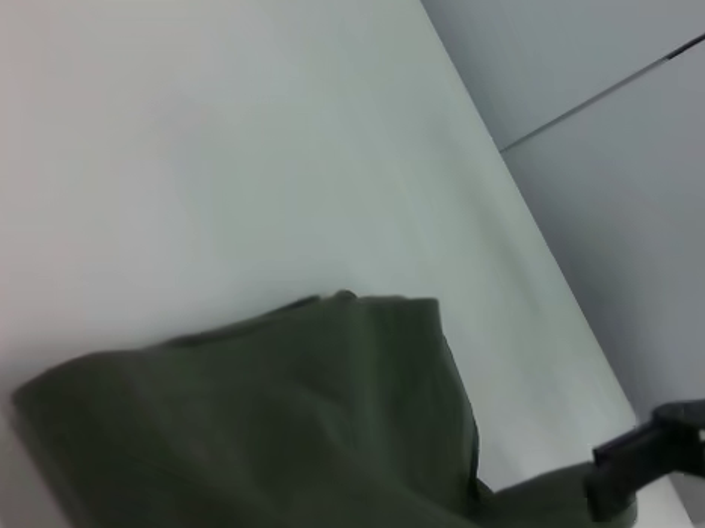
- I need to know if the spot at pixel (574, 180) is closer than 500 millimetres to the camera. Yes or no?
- no
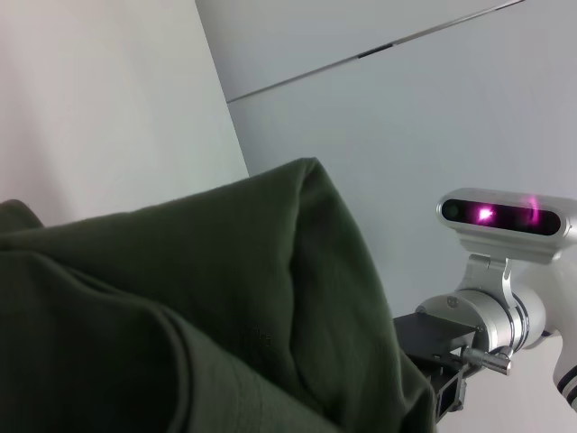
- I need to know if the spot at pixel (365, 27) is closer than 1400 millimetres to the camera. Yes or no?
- yes
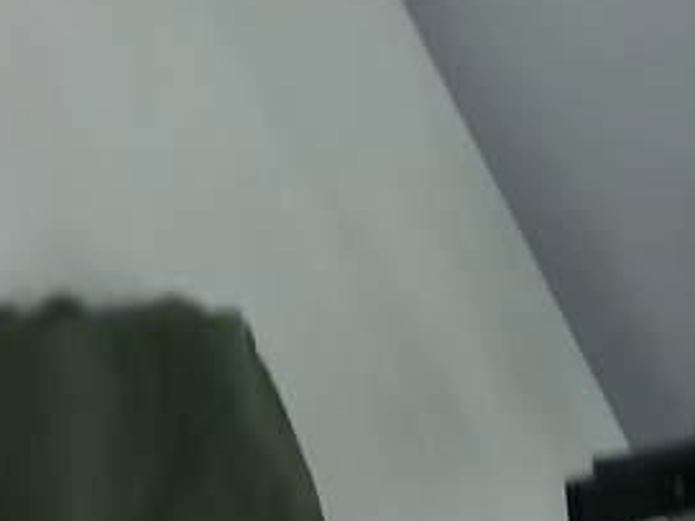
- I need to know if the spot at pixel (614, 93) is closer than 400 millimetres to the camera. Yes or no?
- no
